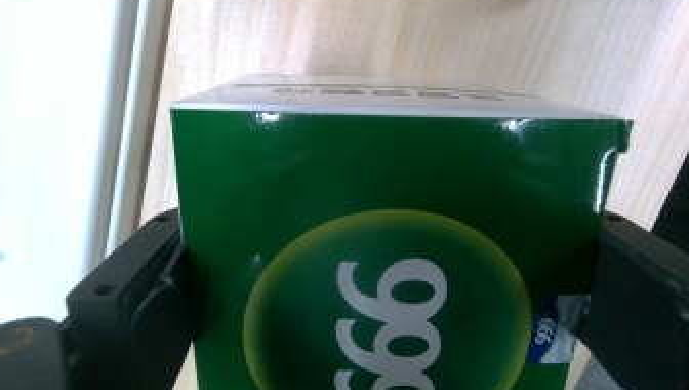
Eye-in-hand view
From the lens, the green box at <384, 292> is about 3.1 inches away.
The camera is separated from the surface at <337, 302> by 3.1 inches.
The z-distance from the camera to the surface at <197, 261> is 3.1 inches.
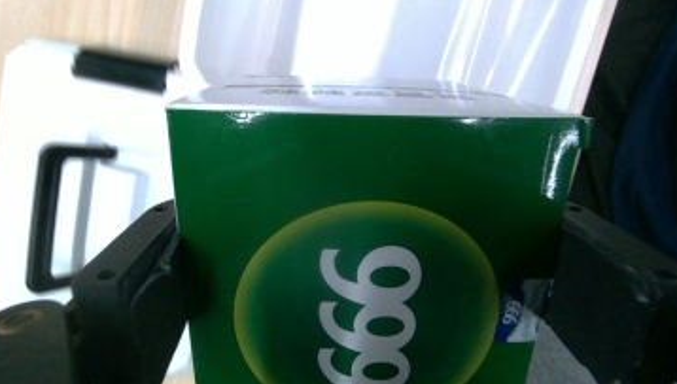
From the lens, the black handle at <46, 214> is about 10.2 inches away.
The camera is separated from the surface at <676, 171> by 14.9 inches.
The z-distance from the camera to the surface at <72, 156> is 10.5 inches.
